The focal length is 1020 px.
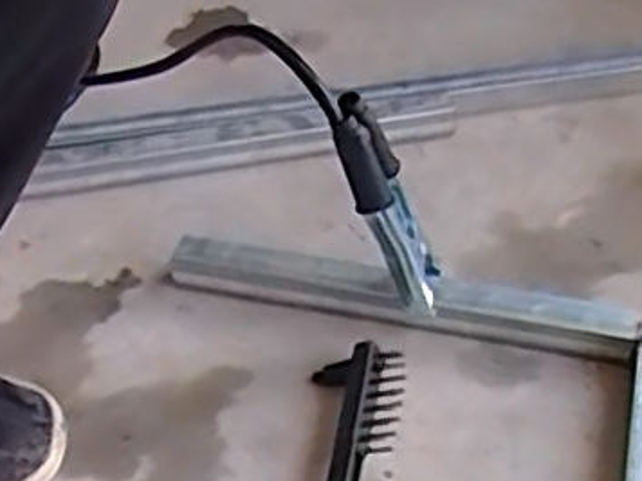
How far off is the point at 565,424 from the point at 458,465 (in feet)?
0.232

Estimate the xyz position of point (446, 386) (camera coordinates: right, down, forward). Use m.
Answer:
(0.075, 0.087, 0.609)

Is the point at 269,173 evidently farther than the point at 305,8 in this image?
No

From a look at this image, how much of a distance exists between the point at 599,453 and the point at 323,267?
0.203 meters

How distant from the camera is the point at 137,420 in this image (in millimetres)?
619

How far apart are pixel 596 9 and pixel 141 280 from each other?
1.680 ft

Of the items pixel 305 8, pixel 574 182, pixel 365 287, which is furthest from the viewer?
pixel 305 8

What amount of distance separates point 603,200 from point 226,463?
0.331 metres

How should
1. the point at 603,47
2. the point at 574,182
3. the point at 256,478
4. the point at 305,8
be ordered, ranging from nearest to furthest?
the point at 256,478 < the point at 574,182 < the point at 603,47 < the point at 305,8

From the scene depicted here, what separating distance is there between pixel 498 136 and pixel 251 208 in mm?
198

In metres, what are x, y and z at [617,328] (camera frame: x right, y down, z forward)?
(0.178, 0.053, 0.605)

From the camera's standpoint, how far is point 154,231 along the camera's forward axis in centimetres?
74.7

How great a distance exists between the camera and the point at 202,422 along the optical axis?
2.002 feet

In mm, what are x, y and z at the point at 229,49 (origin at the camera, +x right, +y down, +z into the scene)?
(-80, -169, 899)

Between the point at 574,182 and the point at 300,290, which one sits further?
the point at 574,182

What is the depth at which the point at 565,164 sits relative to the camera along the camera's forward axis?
76.3 cm

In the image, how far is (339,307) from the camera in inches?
25.65

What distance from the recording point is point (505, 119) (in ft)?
2.610

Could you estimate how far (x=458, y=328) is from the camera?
0.632 metres

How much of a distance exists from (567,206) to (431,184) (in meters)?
0.103

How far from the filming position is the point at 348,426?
1.899ft

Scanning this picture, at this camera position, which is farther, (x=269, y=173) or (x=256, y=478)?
(x=269, y=173)

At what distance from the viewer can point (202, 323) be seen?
66.4 cm
